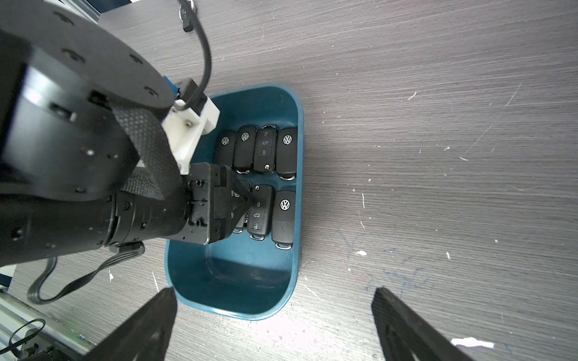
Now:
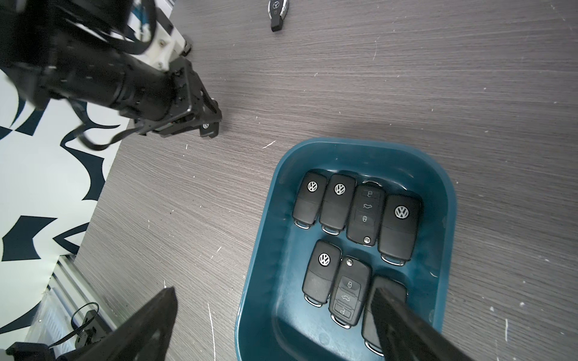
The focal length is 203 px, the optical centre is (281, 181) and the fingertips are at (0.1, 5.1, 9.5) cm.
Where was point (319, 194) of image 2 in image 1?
[231, 145]
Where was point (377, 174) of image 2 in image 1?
[271, 120]
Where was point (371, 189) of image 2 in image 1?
[267, 129]
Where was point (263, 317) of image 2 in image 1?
[196, 260]
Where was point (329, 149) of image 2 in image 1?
[231, 105]
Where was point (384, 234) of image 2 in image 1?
[278, 159]
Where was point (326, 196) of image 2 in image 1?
[236, 145]
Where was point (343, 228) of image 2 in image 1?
[251, 165]
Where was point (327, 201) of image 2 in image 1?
[237, 148]
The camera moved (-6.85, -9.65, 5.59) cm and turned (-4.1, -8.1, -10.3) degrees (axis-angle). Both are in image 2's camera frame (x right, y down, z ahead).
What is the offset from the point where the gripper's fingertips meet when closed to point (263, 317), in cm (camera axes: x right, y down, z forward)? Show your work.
In image 1: (196, 260)
Lens distortion: small
Corrected for the turn = (196, 260) rotated by (4.1, 8.1, 10.3) degrees = (219, 228)
Disparity in y = 228 - 317 = -89 px
Pixels from centre = 228 - 181 = 47 px
Depth = (focal length × move down - pixels from centre × move ahead) / disparity = (203 × (-9.65) - 47 × 5.59) / (-89) = (-1958.95 - 262.73) / (-89) = -2221.68 / (-89) = 25.0 cm
Right of the camera ≈ -2.2 cm
Down from the camera ≈ 15.7 cm
From the fingertips = (right, down, depth) - fingertips = (-2.2, 15.7, 25.0) - (0.1, 5.1, 9.5) = (-2.3, 10.6, 15.5) cm
Would closing now pinch that exact spot? no
